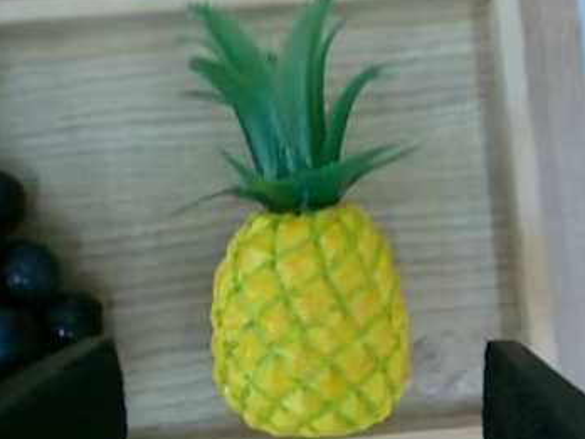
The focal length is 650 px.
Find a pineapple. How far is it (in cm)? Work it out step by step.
Location: (311, 362)
Edges: (293, 25), (325, 436)
Span in the image = √((325 - 293)² + (436 - 25)²) = 412 px
Real span ≈ 11.7 cm
Depth = focal length × real span / span in the image = 650 × 11.7 / 412 = 18.5 cm
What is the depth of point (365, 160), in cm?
18.4
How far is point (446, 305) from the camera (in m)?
0.232
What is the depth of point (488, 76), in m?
0.238
